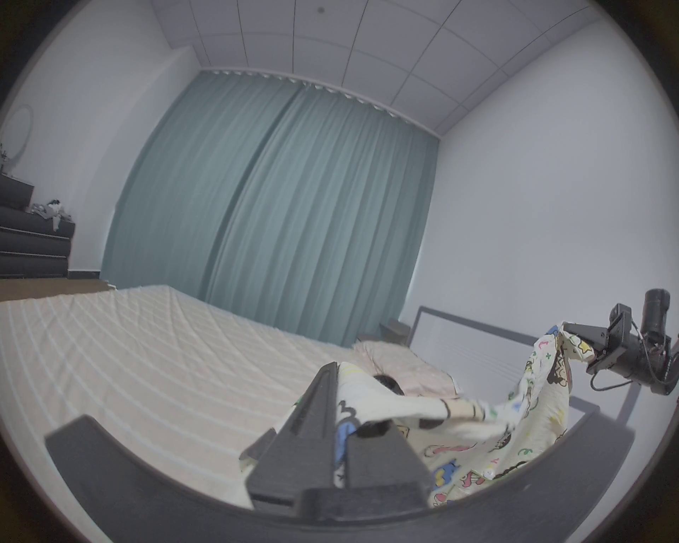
(1) Given the surface at (348, 123) and the surface at (489, 249), return the one closer to the camera.
a: the surface at (489, 249)
b: the surface at (348, 123)
Solution: a
(2) How far is the surface at (256, 428) away from the surface at (369, 356)?
a: 89 centimetres
b: 49 centimetres
c: 27 centimetres
Solution: a
(3) Which has the larger depth value, the surface at (256, 428) or the surface at (236, 159)?
a: the surface at (256, 428)
b: the surface at (236, 159)
Solution: b
(4) Ranking the surface at (251, 225) and the surface at (369, 356) by distance from the camera, which comes out farther?
a: the surface at (251, 225)
b: the surface at (369, 356)
Solution: a
(5) Can you tell how far the surface at (247, 150) is from the camera?
a: 89 centimetres
b: 142 centimetres
c: 56 centimetres
d: 35 centimetres
Solution: b
